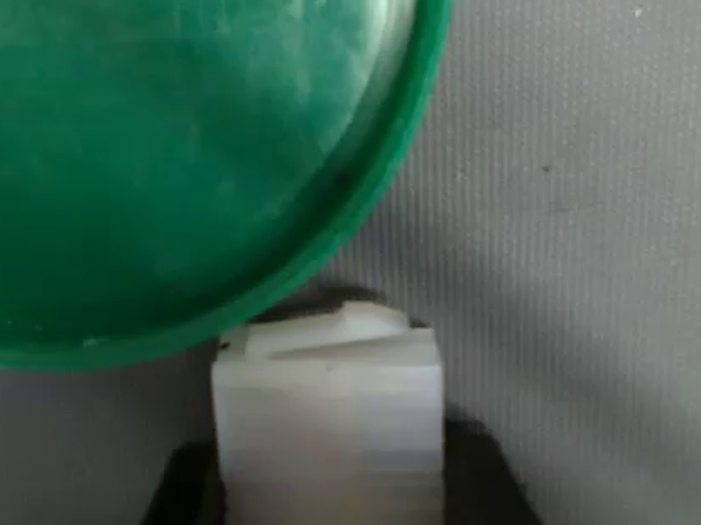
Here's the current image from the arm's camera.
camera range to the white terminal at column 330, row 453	114 millimeters.
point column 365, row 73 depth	108 millimeters.
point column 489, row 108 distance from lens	113 millimeters.
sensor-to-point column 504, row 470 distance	114 millimeters.
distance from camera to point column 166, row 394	123 millimeters.
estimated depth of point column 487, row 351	122 millimeters.
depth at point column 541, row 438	125 millimeters.
